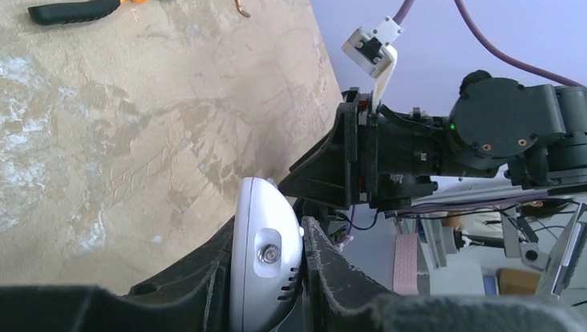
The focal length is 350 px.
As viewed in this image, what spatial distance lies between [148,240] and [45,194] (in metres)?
0.072

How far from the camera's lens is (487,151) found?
23.3cm

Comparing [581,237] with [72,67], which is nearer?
[72,67]

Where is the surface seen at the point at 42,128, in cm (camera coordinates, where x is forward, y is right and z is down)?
(18.9, -13.9, -2.1)

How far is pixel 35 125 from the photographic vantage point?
0.610 feet

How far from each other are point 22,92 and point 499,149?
29.0cm

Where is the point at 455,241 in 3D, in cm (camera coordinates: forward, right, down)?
(135.3, 63.9, 29.9)

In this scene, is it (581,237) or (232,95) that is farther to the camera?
(581,237)

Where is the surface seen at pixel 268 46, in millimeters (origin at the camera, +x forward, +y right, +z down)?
(445, -33, -154)

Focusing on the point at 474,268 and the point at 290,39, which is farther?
the point at 474,268

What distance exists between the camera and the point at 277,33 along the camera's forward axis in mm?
475

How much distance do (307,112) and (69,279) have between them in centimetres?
39.1

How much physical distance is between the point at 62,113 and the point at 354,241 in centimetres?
50.8

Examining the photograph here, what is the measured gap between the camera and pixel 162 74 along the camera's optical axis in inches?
10.78

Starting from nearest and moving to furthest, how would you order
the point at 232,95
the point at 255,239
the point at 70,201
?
the point at 255,239
the point at 70,201
the point at 232,95

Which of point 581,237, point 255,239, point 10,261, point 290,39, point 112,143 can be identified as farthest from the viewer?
point 581,237

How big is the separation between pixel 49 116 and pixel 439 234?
4.564 feet

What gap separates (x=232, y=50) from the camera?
0.370m

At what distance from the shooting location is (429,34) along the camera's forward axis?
0.635 meters

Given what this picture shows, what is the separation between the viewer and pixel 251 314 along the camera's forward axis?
0.090m

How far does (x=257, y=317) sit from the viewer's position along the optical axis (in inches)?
3.54

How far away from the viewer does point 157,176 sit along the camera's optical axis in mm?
254

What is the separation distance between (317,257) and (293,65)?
444mm
